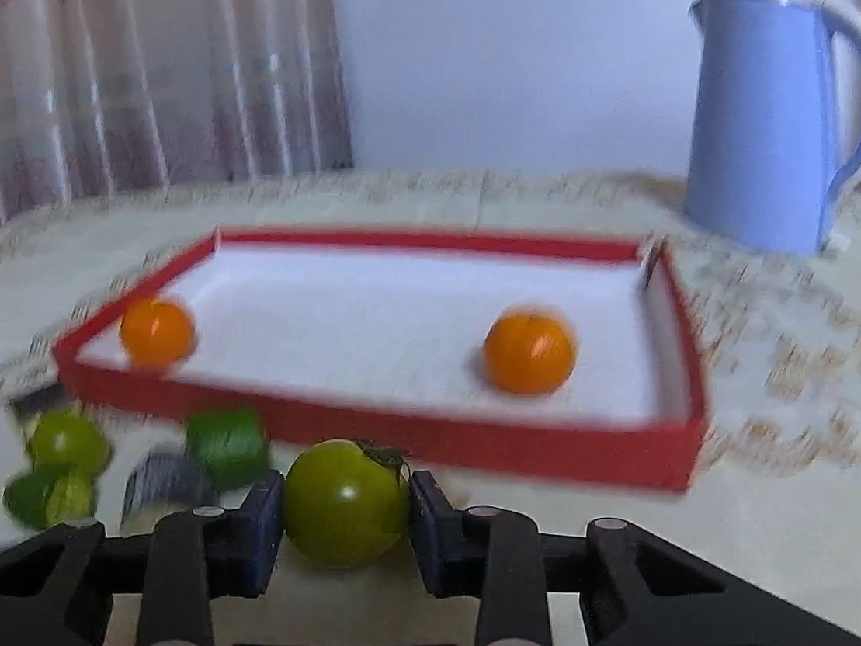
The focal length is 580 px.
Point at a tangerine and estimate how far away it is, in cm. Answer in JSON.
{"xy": [529, 349], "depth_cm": 24.1}
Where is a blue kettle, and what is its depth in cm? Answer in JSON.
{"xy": [766, 180], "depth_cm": 36.8}
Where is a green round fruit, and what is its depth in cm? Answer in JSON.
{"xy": [348, 495], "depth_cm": 13.0}
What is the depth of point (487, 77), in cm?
106.6
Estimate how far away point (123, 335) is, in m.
0.300
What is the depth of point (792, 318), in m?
0.290
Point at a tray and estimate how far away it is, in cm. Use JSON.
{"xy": [343, 335], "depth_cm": 32.2}
